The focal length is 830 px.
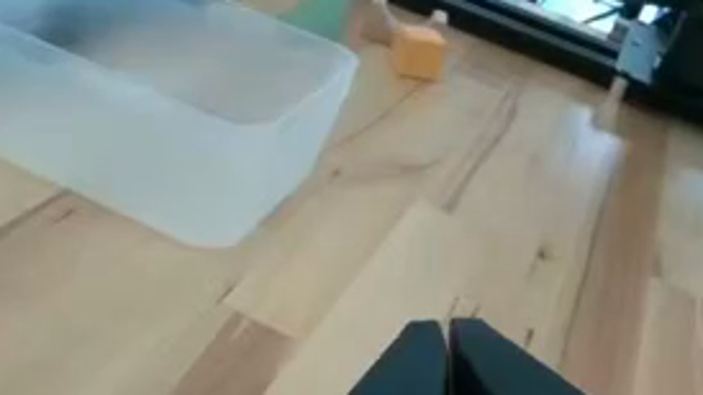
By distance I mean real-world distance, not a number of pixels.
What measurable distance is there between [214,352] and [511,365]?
9.28 inches

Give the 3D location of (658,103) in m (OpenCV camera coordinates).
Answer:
(0.258, -0.079, 0.697)

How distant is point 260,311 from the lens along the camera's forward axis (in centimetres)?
33.9

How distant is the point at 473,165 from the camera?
51.1cm

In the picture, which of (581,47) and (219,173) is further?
(581,47)

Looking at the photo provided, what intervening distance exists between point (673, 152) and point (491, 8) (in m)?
0.240

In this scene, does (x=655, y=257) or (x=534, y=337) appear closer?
(x=534, y=337)

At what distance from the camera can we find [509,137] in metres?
0.562

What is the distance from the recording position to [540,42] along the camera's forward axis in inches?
28.76

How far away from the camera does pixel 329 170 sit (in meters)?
0.455

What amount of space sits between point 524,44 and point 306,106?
41.6 centimetres

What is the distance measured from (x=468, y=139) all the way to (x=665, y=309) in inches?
6.83

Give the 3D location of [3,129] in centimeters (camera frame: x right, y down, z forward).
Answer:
(-15.4, -3.0, 37.1)

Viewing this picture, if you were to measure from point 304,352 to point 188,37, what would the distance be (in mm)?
208

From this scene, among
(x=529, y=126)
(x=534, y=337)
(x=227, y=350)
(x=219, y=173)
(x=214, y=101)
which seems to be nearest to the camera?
(x=227, y=350)

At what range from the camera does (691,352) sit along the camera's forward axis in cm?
39.8

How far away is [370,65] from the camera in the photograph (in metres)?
0.607

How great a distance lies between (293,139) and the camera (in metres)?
0.376

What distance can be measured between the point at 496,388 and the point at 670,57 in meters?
0.681

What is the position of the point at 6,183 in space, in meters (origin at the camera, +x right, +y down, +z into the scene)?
(-0.151, -0.006, 0.365)

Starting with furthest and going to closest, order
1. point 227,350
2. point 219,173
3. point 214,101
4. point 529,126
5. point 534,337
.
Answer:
point 529,126
point 214,101
point 534,337
point 219,173
point 227,350

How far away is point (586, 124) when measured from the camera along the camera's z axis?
24.66 inches

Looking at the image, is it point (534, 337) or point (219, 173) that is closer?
point (219, 173)
